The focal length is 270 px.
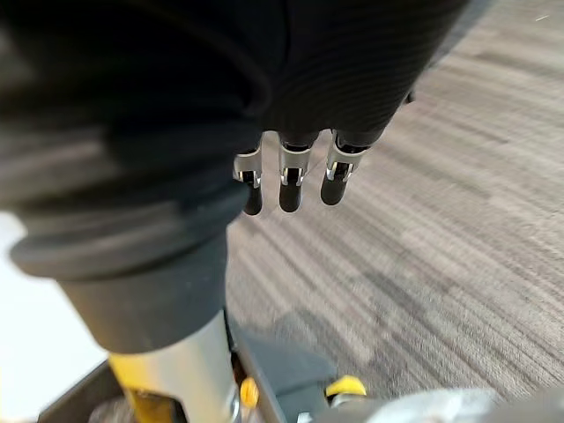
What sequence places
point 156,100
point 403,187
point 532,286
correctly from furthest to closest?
point 403,187
point 532,286
point 156,100

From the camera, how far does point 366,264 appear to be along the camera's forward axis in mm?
560

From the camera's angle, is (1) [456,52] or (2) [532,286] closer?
(2) [532,286]

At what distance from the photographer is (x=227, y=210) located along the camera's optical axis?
6.3cm

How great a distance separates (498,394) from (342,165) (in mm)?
503

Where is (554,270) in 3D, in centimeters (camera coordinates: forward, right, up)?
(42.1, 45.7, -8.1)

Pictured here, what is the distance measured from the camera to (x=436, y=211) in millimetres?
536

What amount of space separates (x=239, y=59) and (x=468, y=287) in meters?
0.565

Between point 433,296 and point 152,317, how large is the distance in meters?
0.544

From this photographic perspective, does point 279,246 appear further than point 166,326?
Yes

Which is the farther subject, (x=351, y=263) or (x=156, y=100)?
(x=351, y=263)

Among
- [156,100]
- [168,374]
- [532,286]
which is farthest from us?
[532,286]

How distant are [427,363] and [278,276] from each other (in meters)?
0.338

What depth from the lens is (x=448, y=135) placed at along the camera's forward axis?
58.6cm

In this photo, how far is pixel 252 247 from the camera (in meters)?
0.713

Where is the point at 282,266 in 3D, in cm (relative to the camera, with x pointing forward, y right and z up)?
(65.2, 2.0, -11.3)

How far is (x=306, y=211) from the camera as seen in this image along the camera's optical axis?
67.8 cm

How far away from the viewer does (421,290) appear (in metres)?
0.497

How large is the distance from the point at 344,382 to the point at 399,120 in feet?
1.953

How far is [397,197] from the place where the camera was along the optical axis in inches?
22.93

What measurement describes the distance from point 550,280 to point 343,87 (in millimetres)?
571

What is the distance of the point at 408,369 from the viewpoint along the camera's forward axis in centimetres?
46.1

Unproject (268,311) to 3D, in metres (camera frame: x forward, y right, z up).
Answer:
(0.624, -0.014, -0.215)
